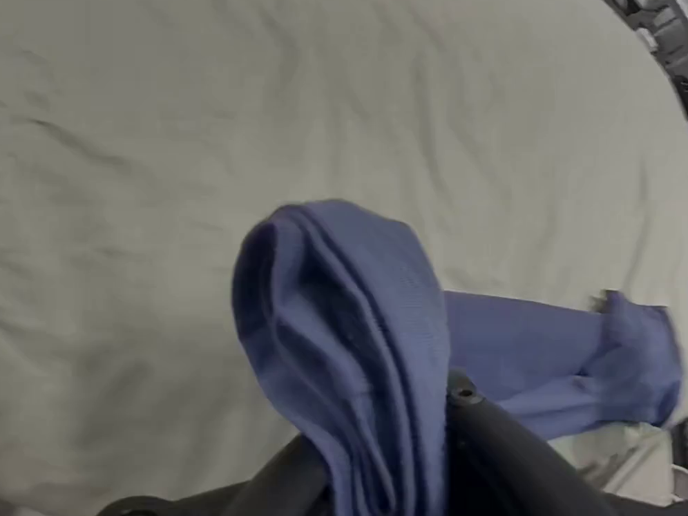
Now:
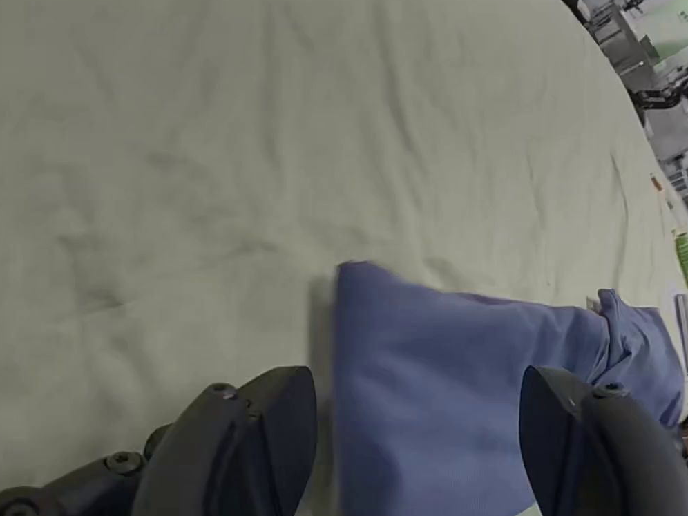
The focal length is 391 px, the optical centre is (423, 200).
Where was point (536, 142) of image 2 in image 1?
[550, 159]
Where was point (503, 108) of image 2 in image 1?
[518, 132]
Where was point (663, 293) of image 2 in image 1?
[684, 291]
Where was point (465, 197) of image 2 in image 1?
[474, 215]
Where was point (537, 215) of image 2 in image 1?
[543, 225]
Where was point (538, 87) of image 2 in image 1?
[560, 104]
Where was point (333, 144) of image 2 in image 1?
[367, 184]
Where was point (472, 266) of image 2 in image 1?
[476, 269]
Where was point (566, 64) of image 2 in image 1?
[597, 74]
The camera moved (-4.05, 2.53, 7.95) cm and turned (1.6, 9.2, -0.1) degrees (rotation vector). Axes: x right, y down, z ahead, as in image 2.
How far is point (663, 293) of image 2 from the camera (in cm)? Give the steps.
Match in image 1: (684, 291)
Lens distortion: too large to triangulate
Depth by eye ≈ 63.3 cm
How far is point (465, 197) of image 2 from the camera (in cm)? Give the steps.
Match in image 1: (474, 215)
Lens distortion: small
With the camera's turn undone = (474, 215) rotated by (-1.6, -9.2, 0.1) degrees = (411, 226)
Parallax in x = 411 - 465 = -54 px
Pixels from centre = 411 - 423 = -12 px
Depth = (focal length * move right - pixels from centre * move ahead) / parallax = (391 * (-4.05) - (-12) * 7.95) / (-54) = (-1583.55 - (-95.4)) / (-54) = -1488.15 / (-54) = 27.6 cm
